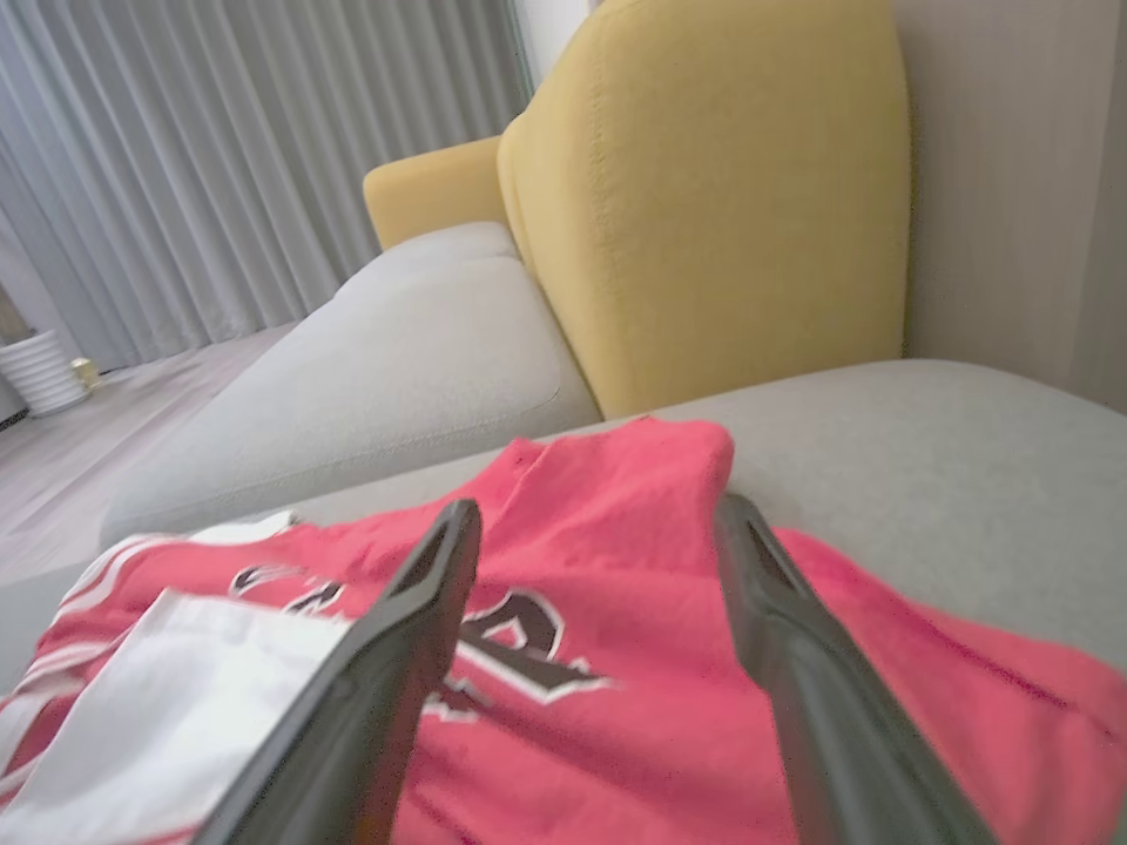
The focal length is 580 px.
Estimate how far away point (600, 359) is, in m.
0.61
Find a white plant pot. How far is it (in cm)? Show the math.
Position in the image: (32, 365)
Edge pixels: (14, 387), (65, 358)
Size in pixels = sqrt((65 - 14)^2 + (387 - 358)^2) = 59 px
Actual size: about 26.7 cm
Depth = focal length * actual size / size in pixels = 580 * 26.7 / 59 = 262.5 cm
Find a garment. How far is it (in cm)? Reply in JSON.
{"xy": [595, 737], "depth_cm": 17.4}
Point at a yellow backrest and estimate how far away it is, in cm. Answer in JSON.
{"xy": [706, 168], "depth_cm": 46.5}
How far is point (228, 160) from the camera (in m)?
3.14
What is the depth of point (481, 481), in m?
0.31
